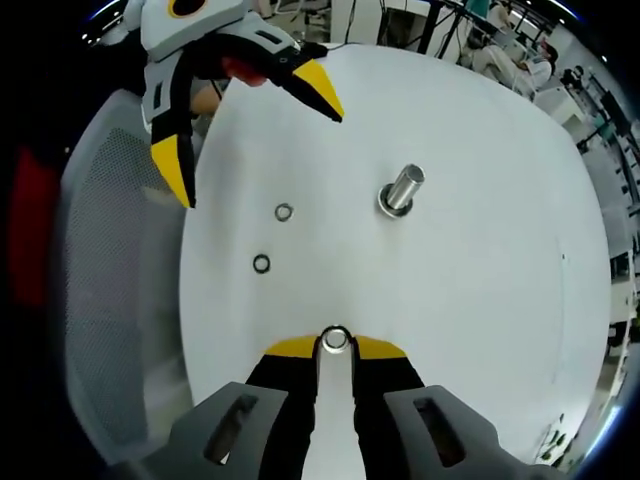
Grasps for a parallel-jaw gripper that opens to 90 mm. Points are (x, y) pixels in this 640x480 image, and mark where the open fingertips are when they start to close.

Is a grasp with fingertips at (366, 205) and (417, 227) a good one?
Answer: No

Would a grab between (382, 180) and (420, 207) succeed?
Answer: Yes

